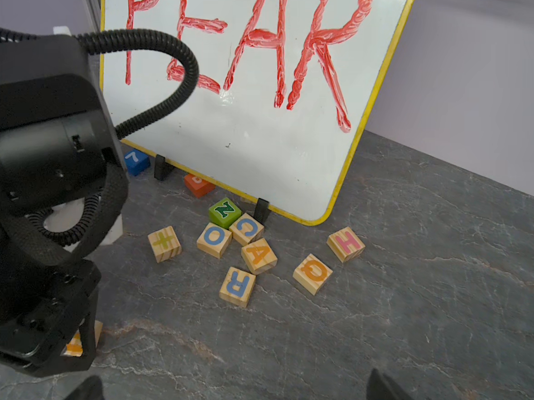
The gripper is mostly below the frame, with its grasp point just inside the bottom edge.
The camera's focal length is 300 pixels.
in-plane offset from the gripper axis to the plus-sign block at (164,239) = left: 3in, then down: 3in
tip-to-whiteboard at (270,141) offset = right: 1in, then up: 0in, then forward: 11in
